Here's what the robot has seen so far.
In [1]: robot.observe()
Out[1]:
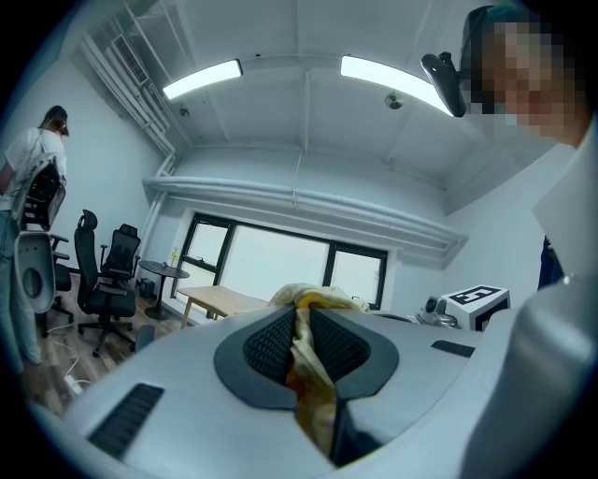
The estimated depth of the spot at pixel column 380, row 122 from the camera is 1.62 meters.
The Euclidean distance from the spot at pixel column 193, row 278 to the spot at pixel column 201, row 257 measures 0.44 meters.
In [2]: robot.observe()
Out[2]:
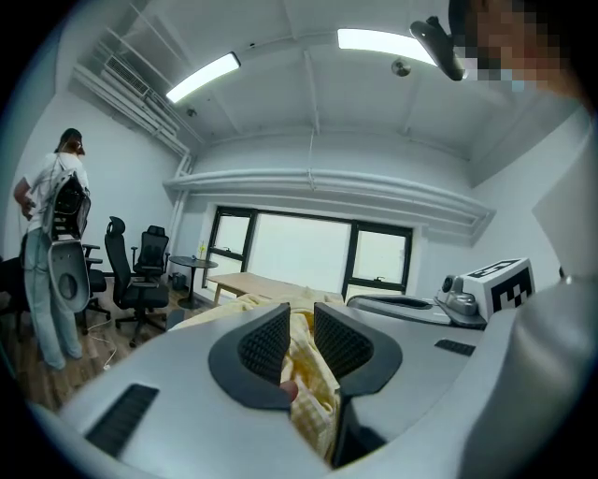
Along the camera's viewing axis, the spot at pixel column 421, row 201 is 1.50 meters out.
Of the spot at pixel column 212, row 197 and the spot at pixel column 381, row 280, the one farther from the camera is the spot at pixel column 212, row 197.
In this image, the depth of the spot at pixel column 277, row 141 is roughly 2.30 meters.
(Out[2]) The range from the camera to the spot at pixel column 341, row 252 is 2.21 meters.
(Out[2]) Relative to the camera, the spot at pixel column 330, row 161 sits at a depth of 2.03 meters.
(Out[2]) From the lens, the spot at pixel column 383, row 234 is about 2.13 meters away.
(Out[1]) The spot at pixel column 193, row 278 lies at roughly 2.27 meters from the camera.
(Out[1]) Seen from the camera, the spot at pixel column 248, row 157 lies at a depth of 2.38 meters.
